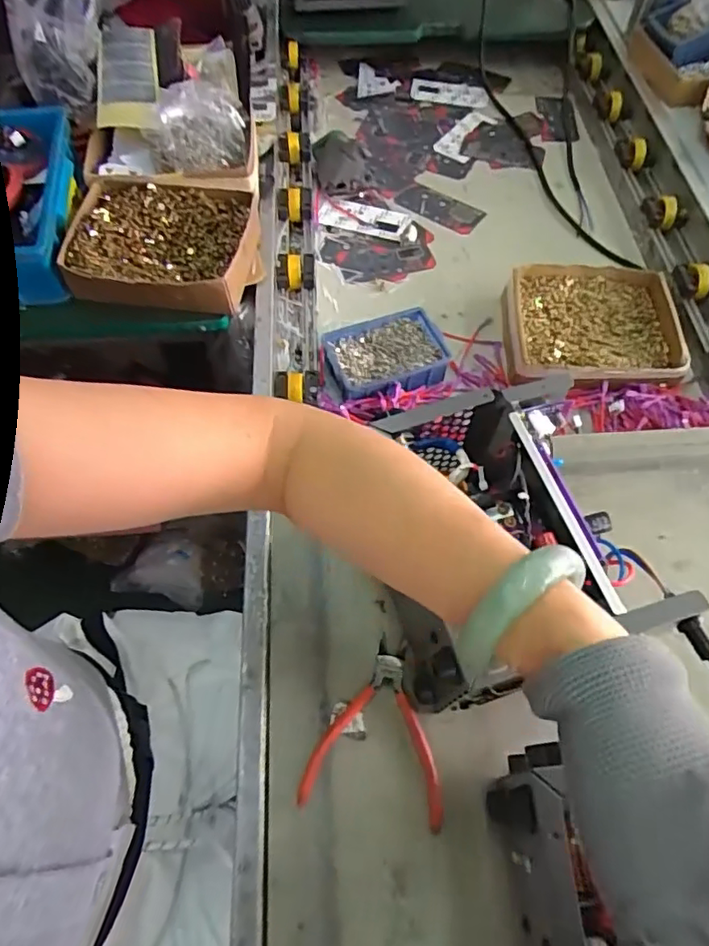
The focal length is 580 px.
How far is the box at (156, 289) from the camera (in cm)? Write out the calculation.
Edge pixels: (59, 250), (259, 267)
Actual size parallel to the image plane ≈ 25.7 cm
Size in the image = √((259 - 59)² + (267 - 250)²) = 201 px
Depth = focal length · actual size / size in the image = 580 · 25.7 / 201 = 74.2 cm
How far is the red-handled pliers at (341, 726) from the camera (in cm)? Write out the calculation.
Edge pixels: (382, 652), (435, 833)
Actual size parallel to the image plane ≈ 15.6 cm
Size in the image = √((435 - 382)² + (833 - 652)²) = 189 px
Depth = focal length · actual size / size in the image = 580 · 15.6 / 189 = 47.9 cm
